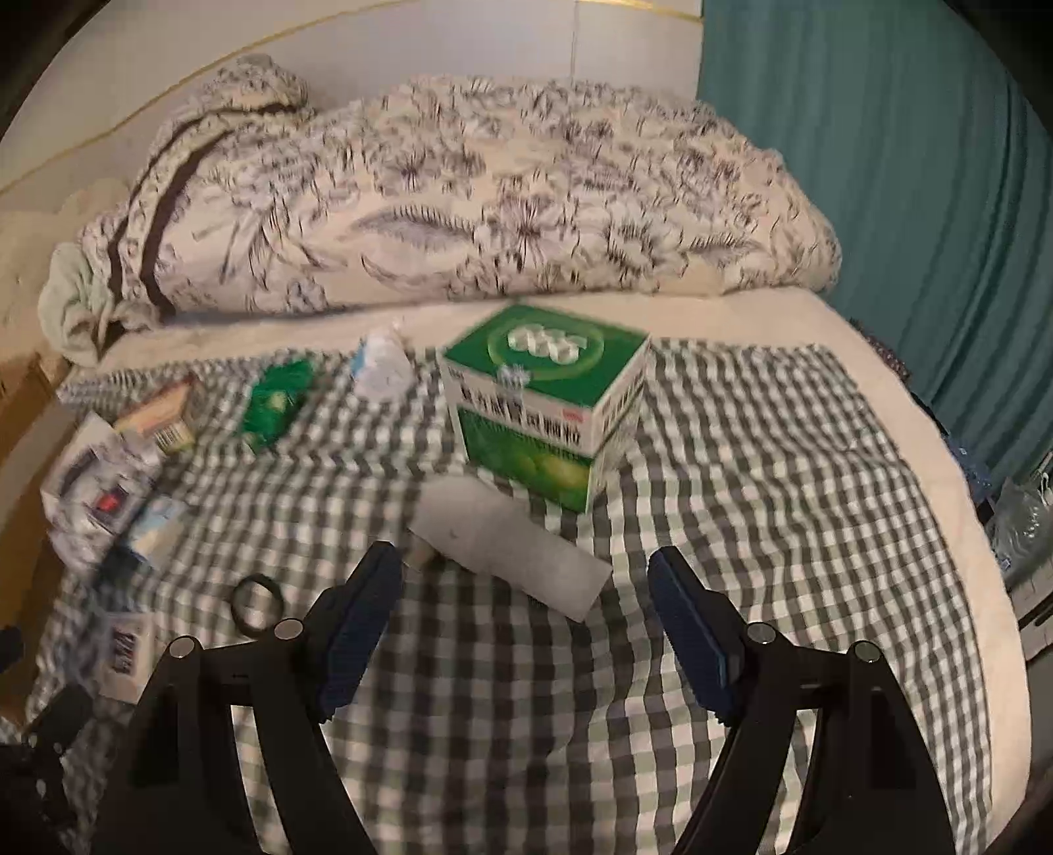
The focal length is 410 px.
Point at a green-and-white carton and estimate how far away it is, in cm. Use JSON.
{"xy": [543, 390], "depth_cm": 17.8}
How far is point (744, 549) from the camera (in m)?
0.197
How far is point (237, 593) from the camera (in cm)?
17.8
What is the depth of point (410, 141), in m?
0.346
